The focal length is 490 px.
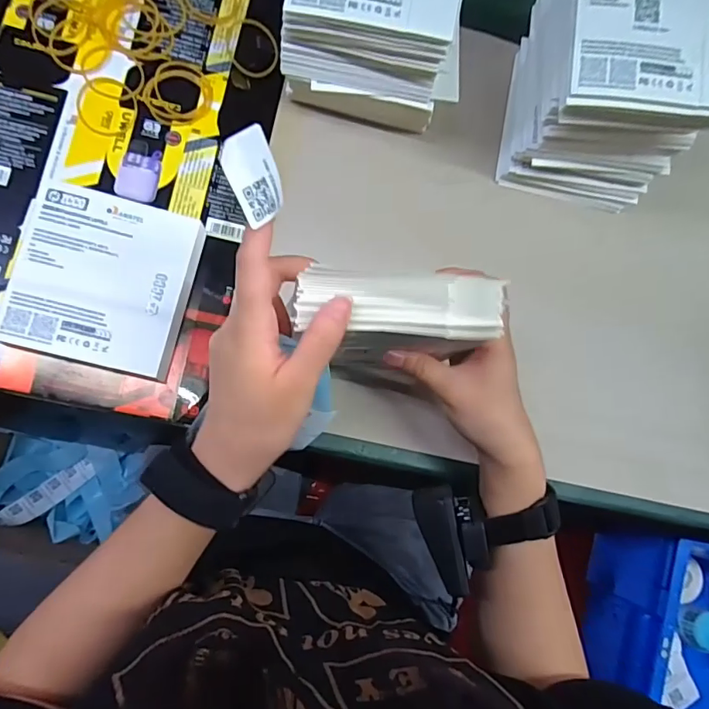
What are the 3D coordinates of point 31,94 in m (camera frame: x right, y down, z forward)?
(-0.248, -0.196, 0.372)

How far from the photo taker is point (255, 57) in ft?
1.347

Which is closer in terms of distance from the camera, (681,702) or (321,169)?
(321,169)

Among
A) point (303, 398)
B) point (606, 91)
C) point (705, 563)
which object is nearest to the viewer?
point (303, 398)

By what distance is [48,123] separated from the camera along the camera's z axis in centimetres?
36.9

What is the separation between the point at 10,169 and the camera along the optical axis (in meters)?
0.359

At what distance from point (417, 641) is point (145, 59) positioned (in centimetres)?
46.4

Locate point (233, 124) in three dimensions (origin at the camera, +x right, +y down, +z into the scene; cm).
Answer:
(-9.9, -18.2, 39.7)

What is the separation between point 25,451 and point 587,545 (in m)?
0.904

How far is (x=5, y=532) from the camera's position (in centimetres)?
73.9

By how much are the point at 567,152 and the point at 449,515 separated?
0.942 ft

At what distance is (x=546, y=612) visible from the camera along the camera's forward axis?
13.08 inches

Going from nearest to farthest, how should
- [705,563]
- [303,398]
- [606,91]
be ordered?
[303,398]
[606,91]
[705,563]

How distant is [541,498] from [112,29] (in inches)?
18.73

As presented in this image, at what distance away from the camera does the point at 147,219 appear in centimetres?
35.2

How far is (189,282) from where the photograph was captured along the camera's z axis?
354mm

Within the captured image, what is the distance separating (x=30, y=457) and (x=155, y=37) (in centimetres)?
71.8

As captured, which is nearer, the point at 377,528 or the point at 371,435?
the point at 371,435

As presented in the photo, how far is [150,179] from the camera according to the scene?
376 mm

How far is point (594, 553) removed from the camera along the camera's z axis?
2.164 ft

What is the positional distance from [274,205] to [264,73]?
0.771 feet

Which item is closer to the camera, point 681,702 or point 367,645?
point 367,645

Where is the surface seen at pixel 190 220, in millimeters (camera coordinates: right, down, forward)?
(-122, -97, 360)
